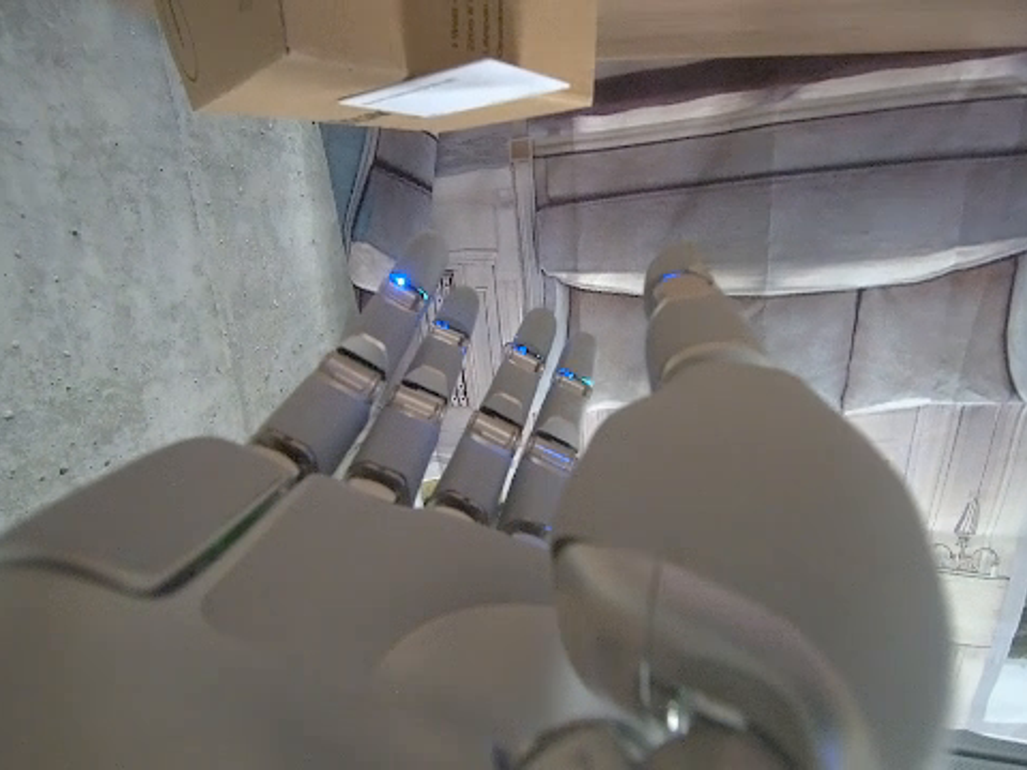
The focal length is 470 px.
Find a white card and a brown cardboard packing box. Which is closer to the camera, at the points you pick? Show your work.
White card: pixel (452, 88), depth ≈ 18.8 cm
Brown cardboard packing box: pixel (379, 54), depth ≈ 16.7 cm
Compare the depths: 16.7 < 18.8
Closer to the camera: brown cardboard packing box
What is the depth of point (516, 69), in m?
0.17
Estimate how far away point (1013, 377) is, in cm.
55.8
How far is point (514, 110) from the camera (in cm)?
24.3
